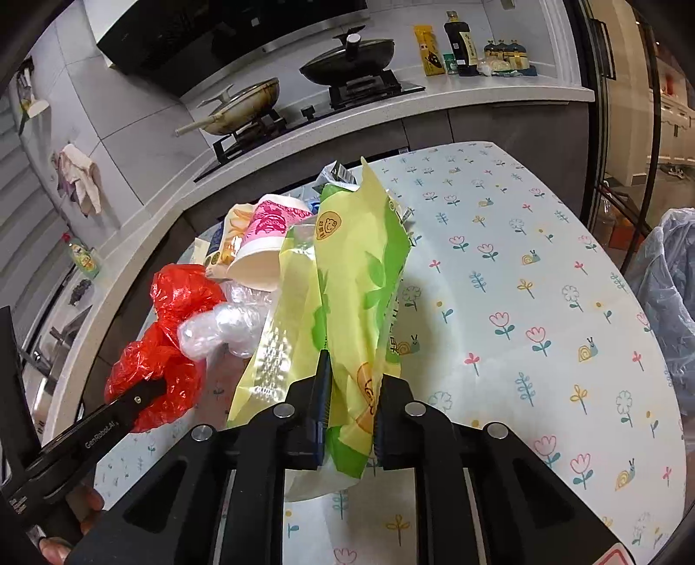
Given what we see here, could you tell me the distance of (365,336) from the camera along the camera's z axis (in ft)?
0.330

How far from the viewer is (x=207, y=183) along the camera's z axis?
640mm

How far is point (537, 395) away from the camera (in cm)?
13.2

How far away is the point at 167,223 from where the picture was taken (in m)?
0.625

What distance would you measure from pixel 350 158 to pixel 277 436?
0.681 meters

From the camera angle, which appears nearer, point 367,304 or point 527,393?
point 367,304

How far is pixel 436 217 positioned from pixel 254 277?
0.200 metres

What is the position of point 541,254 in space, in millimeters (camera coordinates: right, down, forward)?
(173, -35, 197)

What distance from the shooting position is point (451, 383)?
6.41 inches

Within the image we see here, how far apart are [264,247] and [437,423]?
0.177 m

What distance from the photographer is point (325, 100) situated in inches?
36.53

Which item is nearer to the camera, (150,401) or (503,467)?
(503,467)

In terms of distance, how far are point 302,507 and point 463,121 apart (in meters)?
0.771

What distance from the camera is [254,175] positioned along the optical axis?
0.649 meters

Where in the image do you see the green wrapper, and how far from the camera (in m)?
(347, 278), 0.115 m

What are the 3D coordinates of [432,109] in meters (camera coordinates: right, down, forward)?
(0.198, -0.434, 0.512)

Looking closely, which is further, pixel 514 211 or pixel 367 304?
pixel 514 211

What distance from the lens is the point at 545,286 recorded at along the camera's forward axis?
176 mm
